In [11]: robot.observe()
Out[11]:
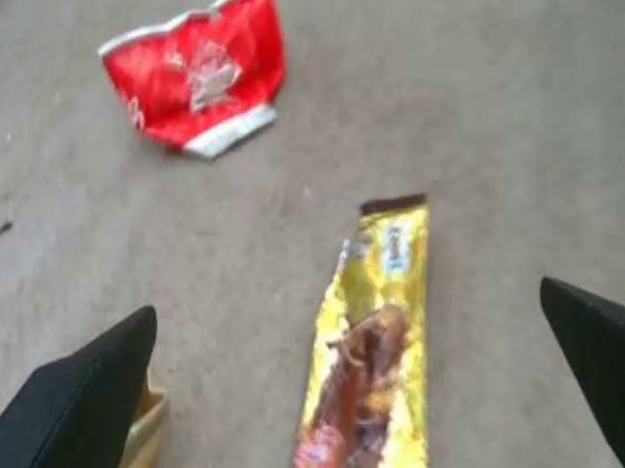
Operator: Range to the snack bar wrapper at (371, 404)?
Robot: About 26.3cm
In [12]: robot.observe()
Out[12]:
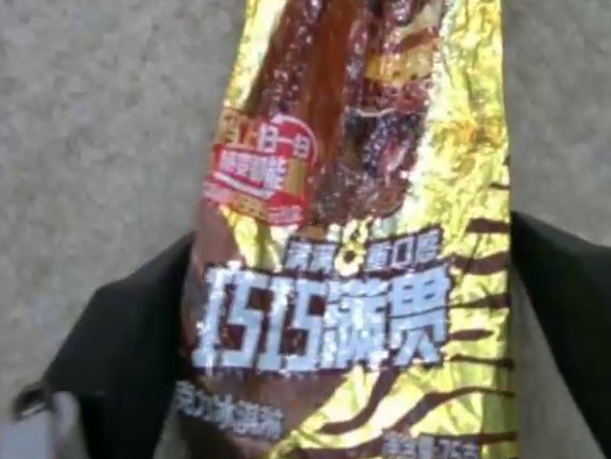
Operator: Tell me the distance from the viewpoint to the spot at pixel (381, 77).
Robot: About 12.6cm
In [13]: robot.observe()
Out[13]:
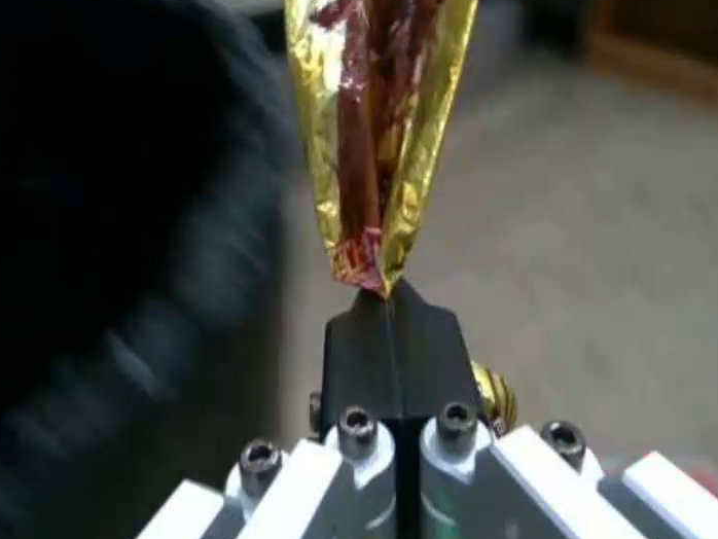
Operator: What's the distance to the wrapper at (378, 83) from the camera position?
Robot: About 11.5cm
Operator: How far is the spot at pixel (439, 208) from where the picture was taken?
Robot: About 92.6cm
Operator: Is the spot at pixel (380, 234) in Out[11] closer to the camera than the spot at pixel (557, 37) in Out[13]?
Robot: Yep
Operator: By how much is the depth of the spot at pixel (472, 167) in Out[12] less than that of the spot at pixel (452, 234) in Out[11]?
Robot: 23.4cm
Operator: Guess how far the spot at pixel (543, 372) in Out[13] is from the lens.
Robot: About 66.0cm
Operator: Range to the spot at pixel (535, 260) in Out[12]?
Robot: About 12.5cm
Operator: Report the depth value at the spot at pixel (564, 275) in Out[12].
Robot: About 11.4cm
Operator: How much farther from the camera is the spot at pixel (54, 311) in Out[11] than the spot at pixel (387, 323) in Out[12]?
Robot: 22.9cm
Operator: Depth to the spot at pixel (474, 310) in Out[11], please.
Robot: About 31.4cm
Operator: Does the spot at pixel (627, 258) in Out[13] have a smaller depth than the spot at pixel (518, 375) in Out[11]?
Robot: Nope
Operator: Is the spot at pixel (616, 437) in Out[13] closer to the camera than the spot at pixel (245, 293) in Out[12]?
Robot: Nope
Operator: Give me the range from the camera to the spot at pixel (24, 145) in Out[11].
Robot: About 44.7cm
